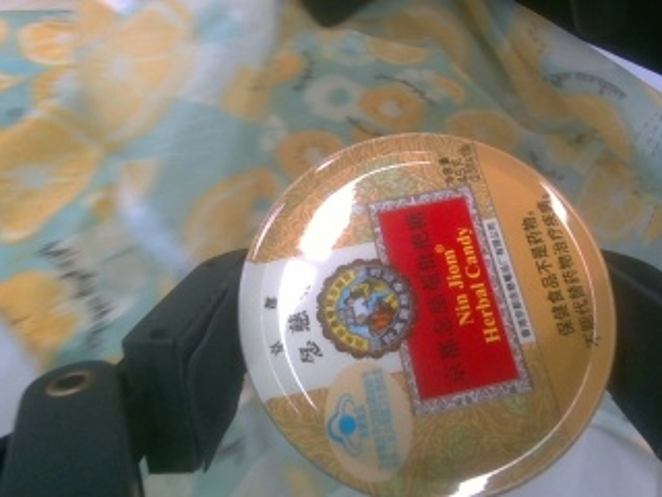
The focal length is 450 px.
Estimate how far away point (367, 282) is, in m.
0.070
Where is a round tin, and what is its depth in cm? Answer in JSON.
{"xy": [427, 311], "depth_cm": 6.9}
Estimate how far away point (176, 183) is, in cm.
26.3
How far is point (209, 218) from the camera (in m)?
0.252
